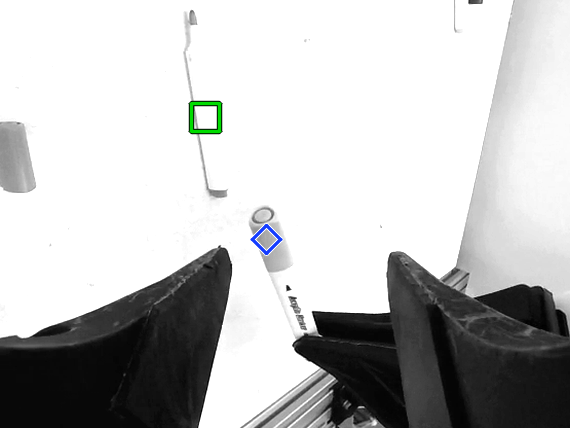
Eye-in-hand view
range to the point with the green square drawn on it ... 24.3 centimetres
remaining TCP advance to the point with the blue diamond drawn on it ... 1.4 centimetres
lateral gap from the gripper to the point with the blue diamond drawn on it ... left: 1.7 centimetres
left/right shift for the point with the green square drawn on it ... left: 6.5 centimetres
